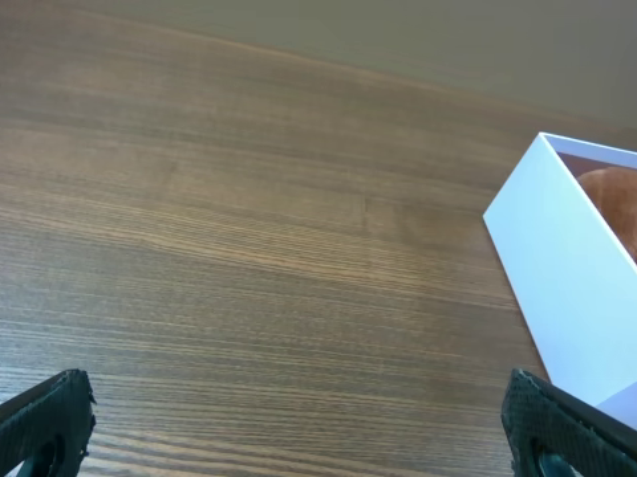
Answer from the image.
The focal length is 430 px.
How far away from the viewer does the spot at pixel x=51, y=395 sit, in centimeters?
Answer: About 7.8 cm from the camera.
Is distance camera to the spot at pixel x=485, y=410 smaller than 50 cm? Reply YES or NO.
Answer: YES
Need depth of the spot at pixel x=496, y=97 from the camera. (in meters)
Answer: Roughly 0.622 m.
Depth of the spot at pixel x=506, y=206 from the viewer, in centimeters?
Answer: Approximately 37.1 cm.
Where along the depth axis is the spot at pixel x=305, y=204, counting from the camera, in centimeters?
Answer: 36.2 cm, roughly.
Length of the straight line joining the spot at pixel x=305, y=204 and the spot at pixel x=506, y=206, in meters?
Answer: Just about 0.170 m.
